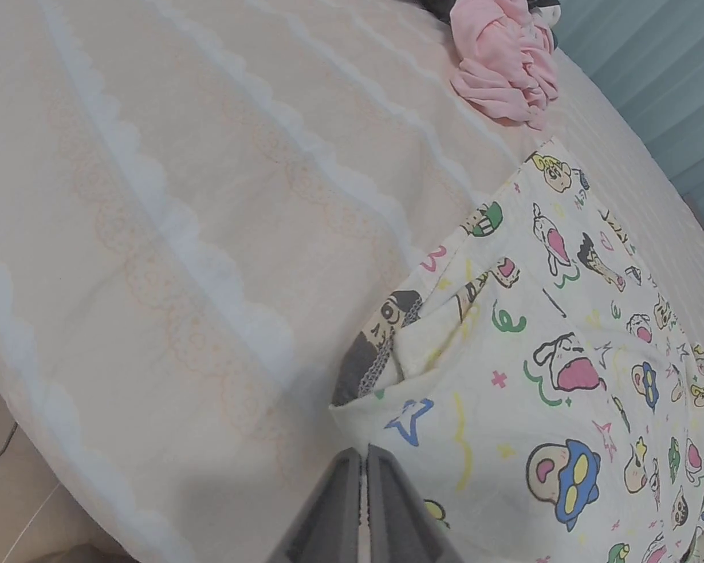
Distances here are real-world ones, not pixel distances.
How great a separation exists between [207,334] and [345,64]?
20.3 centimetres

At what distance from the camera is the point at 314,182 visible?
135mm

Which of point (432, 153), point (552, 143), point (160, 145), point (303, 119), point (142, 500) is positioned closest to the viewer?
point (142, 500)

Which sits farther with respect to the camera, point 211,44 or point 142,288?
point 211,44

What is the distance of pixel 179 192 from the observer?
0.111m

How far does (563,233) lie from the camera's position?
0.196 metres

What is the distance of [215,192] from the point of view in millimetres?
116

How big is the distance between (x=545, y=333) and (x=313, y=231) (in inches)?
4.95

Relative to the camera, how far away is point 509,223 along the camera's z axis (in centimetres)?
17.2

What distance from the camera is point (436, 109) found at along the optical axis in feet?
0.661

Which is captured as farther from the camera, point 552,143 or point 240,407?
point 552,143

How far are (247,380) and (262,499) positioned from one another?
41 mm

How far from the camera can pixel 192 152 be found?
0.120m

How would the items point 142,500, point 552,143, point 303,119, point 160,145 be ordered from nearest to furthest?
point 142,500
point 160,145
point 303,119
point 552,143

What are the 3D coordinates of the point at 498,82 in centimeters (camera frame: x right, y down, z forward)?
(12.9, -18.1, 22.1)

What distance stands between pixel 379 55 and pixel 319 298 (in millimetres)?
218

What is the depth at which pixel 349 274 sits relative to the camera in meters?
0.123

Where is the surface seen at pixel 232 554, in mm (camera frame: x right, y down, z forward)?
(-41, 91, 72)

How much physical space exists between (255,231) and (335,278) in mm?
37

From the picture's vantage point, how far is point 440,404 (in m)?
0.104

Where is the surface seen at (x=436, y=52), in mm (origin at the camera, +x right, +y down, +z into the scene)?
(84, -237, 255)

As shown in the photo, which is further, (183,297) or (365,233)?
(365,233)
